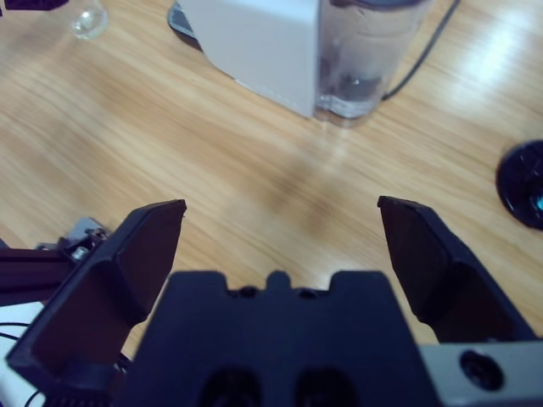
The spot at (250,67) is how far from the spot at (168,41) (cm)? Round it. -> I'd say 18 cm.
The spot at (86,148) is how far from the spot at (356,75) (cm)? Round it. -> I'd say 38 cm.
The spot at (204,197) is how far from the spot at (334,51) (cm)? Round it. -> I'd say 22 cm.
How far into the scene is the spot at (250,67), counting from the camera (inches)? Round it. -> It's 12 in away.
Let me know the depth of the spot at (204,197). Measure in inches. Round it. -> 13 in.
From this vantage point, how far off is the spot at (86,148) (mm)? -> About 366 mm.
